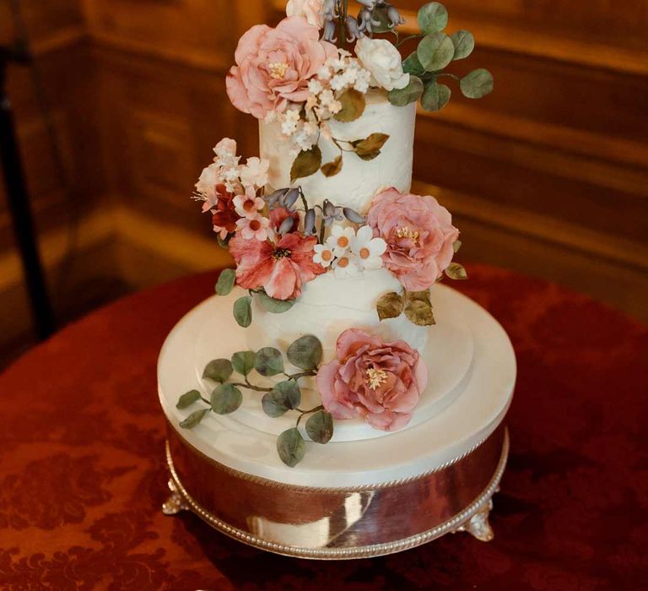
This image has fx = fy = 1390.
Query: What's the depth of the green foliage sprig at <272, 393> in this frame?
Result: approximately 1.53 m
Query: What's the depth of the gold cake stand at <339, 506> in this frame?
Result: approximately 1.51 m
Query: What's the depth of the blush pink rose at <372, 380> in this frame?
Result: approximately 1.50 m
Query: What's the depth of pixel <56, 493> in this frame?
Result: approximately 1.70 m
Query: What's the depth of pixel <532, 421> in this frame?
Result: approximately 1.81 m
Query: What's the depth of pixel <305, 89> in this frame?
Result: approximately 1.42 m
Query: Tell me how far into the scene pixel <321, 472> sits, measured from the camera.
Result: approximately 1.49 m
